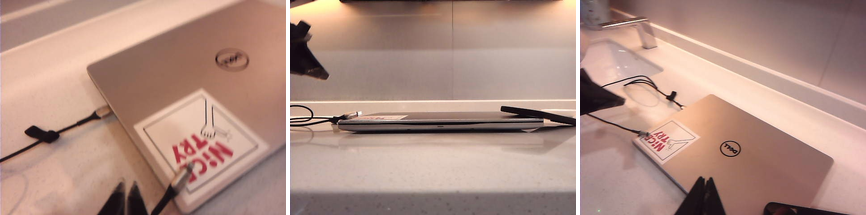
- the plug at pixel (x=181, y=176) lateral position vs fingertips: right: 1.5 in
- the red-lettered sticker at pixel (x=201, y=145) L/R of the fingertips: right
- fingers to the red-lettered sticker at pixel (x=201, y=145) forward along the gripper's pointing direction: 3.3 in
